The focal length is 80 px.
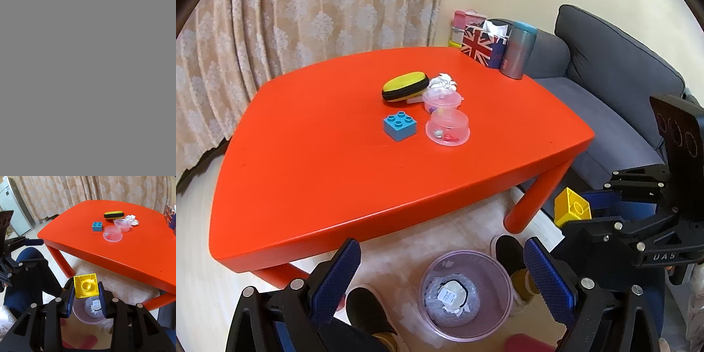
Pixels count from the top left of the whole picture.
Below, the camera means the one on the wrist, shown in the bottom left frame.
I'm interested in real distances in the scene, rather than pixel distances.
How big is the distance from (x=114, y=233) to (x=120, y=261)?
83mm

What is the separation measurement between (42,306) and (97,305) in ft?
1.68

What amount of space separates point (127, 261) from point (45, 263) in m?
0.17

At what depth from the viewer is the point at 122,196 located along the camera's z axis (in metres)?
0.81

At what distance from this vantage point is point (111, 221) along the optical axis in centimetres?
29.0

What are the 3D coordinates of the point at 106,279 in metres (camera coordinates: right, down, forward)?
(0.155, 0.123, 0.664)

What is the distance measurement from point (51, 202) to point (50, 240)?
1474 millimetres

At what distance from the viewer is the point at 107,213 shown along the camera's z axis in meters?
0.26

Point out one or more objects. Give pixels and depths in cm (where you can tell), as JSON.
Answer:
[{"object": "clear pink bin", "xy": [77, 315]}, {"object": "yellow toy brick", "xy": [86, 286], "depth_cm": 11.3}]

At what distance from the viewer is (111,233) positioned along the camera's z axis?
0.695ft

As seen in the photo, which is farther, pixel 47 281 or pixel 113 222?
pixel 47 281

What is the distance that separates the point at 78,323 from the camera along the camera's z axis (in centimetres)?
49.4

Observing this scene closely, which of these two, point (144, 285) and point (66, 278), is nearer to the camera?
point (144, 285)

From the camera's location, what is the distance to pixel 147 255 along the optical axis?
0.18 meters

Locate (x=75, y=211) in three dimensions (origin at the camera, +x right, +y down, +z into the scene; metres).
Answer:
(-0.070, -0.310, 0.417)

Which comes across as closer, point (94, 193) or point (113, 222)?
point (113, 222)

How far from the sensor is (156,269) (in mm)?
153

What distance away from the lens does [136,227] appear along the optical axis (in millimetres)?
249
